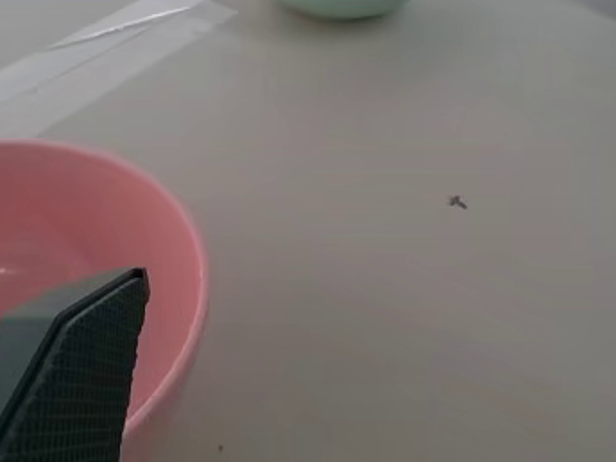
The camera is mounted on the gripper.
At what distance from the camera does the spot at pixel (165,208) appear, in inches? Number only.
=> 8
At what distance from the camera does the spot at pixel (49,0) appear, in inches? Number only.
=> 17
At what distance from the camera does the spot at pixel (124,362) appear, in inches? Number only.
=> 4
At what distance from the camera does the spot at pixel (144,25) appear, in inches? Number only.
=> 16
